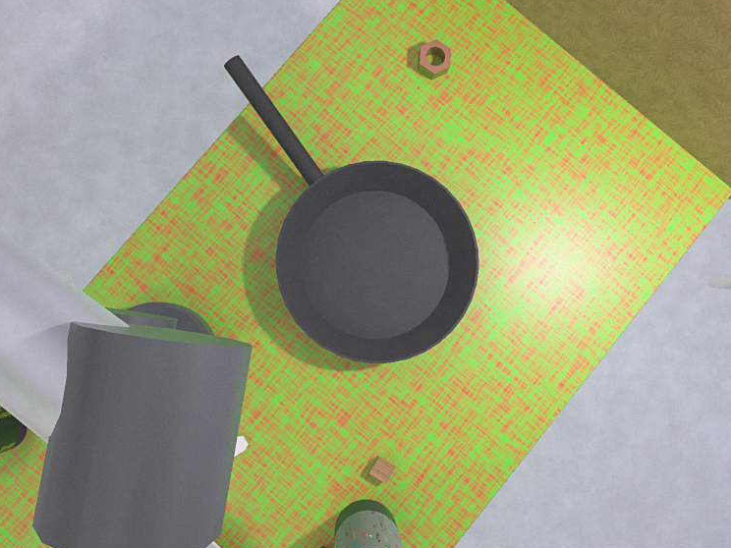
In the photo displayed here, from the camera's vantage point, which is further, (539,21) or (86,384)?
(539,21)

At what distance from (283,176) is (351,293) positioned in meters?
0.170

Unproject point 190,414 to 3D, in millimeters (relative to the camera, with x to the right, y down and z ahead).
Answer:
(-93, 75, 297)

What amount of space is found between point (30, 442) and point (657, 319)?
4.887 ft

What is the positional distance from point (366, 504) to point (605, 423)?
3.531 ft

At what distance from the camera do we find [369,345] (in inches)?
26.97

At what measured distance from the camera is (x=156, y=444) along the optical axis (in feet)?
0.948

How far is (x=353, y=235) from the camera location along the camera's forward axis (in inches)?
27.83

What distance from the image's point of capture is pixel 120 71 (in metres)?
1.519

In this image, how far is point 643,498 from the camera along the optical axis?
1.513m

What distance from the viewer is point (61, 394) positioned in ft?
0.994

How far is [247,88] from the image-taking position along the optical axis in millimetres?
649

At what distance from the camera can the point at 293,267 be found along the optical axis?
0.685m

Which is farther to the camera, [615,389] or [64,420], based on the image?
[615,389]

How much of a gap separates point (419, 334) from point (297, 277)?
0.538 feet

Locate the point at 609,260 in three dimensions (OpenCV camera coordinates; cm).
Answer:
(31.2, -1.7, 72.7)

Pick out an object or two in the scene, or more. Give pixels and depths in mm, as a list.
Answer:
- block [381, 469]: 677 mm
- pan [368, 250]: 706 mm
- nut [435, 50]: 724 mm
